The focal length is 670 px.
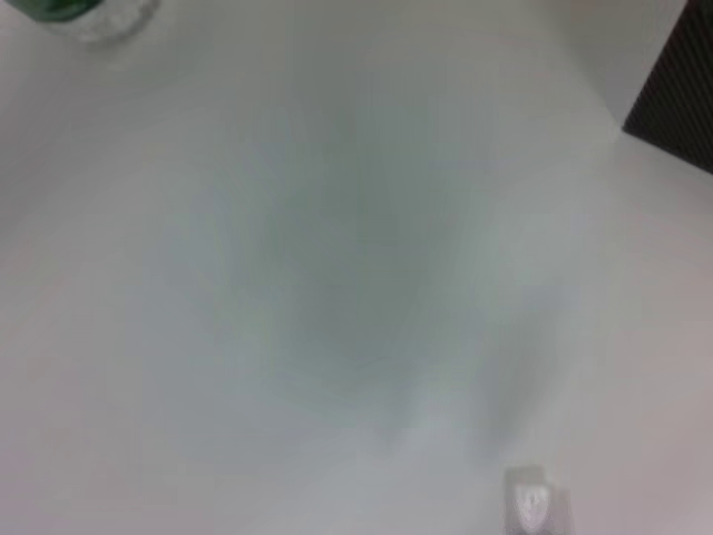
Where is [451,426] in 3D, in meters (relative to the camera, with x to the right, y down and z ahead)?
(0.033, 0.059, 0.254)

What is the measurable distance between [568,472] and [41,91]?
0.898 ft

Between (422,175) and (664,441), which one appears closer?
(664,441)

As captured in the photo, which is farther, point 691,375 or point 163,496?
point 163,496

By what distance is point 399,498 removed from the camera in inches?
10.09

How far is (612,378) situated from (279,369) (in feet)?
0.414

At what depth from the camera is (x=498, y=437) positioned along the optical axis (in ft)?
0.822

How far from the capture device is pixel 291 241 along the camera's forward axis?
27.5 cm

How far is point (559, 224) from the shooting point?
9.95 inches

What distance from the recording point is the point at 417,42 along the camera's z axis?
0.271m

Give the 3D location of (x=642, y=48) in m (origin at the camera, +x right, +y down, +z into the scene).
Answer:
(0.103, -0.082, 0.252)

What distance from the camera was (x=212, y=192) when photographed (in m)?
0.284

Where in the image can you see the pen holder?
[681,100]

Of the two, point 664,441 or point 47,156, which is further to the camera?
point 47,156

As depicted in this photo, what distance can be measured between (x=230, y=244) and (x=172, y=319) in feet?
0.130

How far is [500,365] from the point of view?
25.3 cm

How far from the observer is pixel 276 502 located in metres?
0.266

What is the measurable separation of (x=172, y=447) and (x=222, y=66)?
0.527 feet
